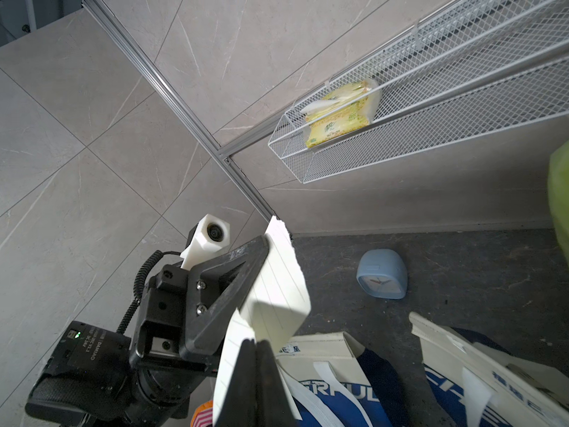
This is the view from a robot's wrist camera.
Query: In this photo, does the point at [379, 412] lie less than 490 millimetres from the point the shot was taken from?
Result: Yes
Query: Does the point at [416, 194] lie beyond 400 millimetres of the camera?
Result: Yes
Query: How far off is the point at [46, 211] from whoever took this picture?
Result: I'd estimate 506 millimetres.
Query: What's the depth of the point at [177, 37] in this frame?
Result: The depth is 573 millimetres.
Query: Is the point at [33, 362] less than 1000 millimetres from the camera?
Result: Yes
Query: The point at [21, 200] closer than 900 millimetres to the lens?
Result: Yes
